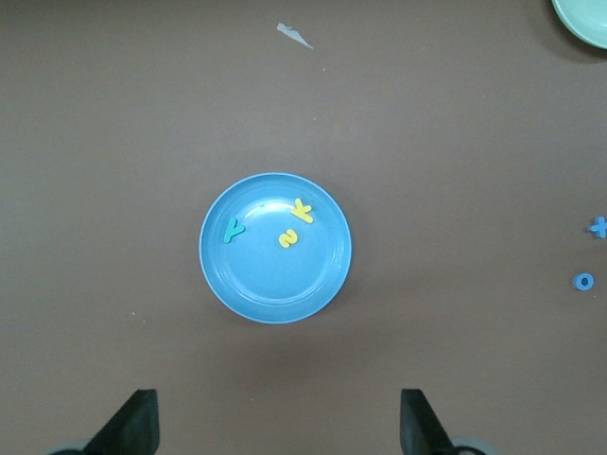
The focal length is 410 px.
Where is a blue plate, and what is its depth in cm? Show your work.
Position in the image: (276, 233)
Edges: (200, 248), (350, 248)
Size in pixels = 350 - 200 = 150 px
True size ≈ 19.7 cm
Distance from the camera = focal length · true size / size in pixels = 410 · 19.7 / 150 = 53.8 cm
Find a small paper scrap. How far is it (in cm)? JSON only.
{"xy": [288, 31], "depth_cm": 53.7}
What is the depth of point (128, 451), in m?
0.125
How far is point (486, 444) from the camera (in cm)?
59.1
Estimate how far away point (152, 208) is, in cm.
55.1
